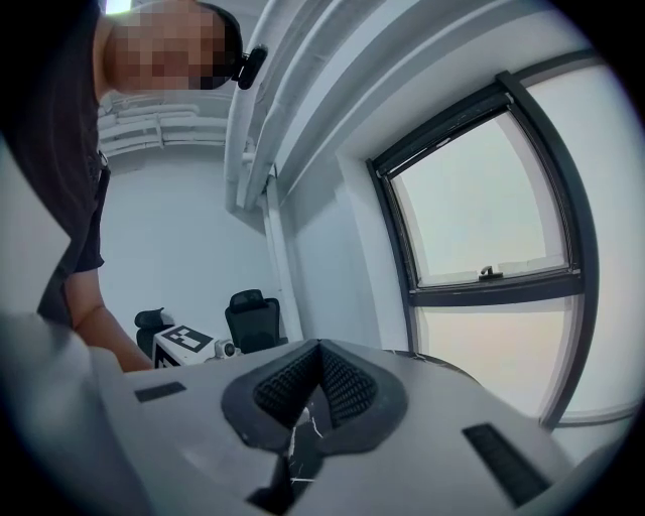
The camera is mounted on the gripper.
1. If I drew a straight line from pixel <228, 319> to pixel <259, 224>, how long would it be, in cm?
approx. 99.2 cm
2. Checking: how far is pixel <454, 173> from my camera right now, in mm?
approx. 546 mm
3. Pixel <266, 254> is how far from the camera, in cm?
approx. 151.6 cm
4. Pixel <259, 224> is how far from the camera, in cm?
approx. 152.7 cm
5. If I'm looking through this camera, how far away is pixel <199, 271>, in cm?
approx. 115.5 cm
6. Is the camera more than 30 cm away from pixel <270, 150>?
yes
